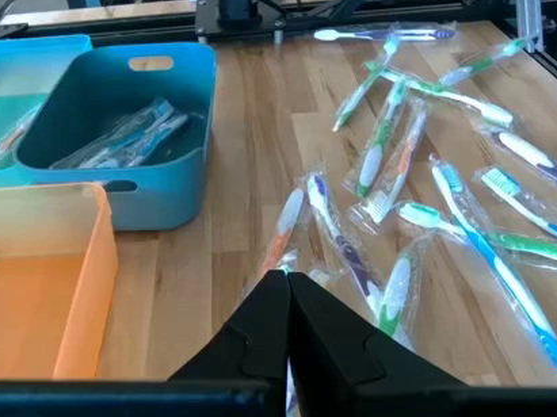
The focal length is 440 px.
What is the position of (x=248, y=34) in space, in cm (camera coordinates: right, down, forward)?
(-4.3, -24.5, 62.2)

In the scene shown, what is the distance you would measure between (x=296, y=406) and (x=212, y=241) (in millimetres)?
154

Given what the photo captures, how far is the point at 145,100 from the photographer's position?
479 mm

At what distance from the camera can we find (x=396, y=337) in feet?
0.942

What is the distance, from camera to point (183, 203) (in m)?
0.347

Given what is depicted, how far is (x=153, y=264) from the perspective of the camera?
34.1 cm

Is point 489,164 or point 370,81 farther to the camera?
point 370,81

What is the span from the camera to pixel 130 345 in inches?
11.38

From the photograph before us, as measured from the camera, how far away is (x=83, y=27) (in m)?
0.663

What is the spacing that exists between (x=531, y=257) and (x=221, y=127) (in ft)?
1.025

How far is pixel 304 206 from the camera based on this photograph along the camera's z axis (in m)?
0.382

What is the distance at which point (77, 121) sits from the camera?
0.424m

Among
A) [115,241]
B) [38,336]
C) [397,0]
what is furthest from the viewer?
[397,0]

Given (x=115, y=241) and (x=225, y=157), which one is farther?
(x=225, y=157)

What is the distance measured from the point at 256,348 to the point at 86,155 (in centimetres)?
36.1

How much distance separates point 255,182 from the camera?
41.2cm

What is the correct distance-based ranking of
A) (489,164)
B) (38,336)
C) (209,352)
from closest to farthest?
(209,352) < (38,336) < (489,164)

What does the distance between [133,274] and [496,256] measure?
273 millimetres

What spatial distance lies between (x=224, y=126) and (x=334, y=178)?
144 millimetres

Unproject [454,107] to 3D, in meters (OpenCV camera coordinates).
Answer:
(0.188, -0.108, 0.489)

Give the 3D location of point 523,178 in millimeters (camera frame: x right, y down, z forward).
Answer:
(217, -27, 406)

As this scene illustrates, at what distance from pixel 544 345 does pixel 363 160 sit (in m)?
0.210
